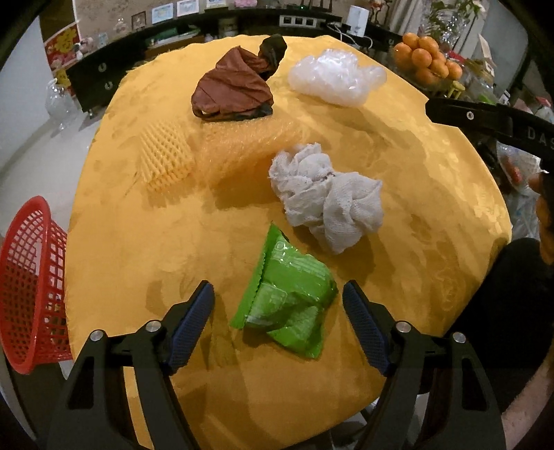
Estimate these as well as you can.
Point (110, 116) lies at roughly 8.1 inches from the camera.
Point (343, 309) lies at roughly 4.8 inches from the camera.
Point (385, 79) lies at roughly 6.7 inches from the camera.
Point (382, 149) lies at roughly 7.6 inches from the camera.
Point (306, 332) lies at roughly 4.0 inches from the camera.
Point (362, 123) lies at roughly 8.4 inches from the camera.
A straight line from point (385, 79) to point (110, 116) would be 14.3 inches long.
Judging by eye, point (434, 216) is 6.3 inches from the camera.
